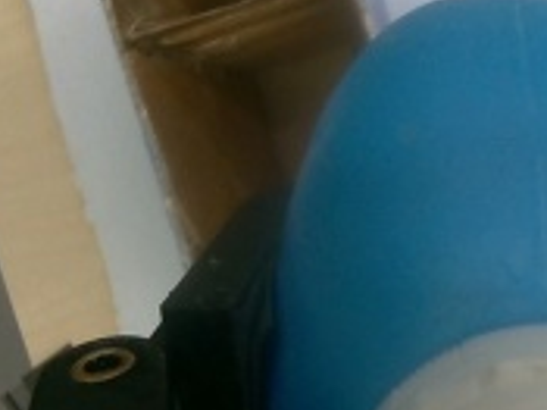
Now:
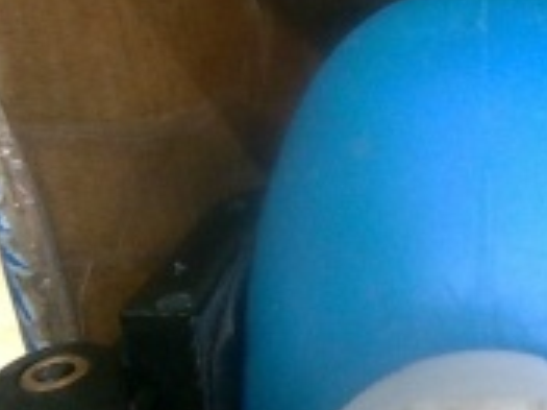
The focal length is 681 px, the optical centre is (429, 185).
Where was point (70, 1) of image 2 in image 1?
[155, 91]
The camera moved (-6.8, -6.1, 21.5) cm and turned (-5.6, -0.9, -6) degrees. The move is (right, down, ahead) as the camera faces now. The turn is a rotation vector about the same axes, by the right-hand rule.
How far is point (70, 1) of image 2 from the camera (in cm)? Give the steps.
Same point in image 1: (155, 91)
Lens distortion: small
With the camera's turn undone = (155, 91) rotated by (5.6, 0.9, 6) degrees = (177, -5)
Parallax in x = 177 - 70 = 107 px
Pixels from centre = 177 - 429 = -252 px
Depth = (focal length * move right - pixels from centre * move ahead) / parallax = (681 * (-6.8) - (-252) * 21.5) / 107 = (-4630.8 - (-5418)) / 107 = 787.2 / 107 = 7.4 cm
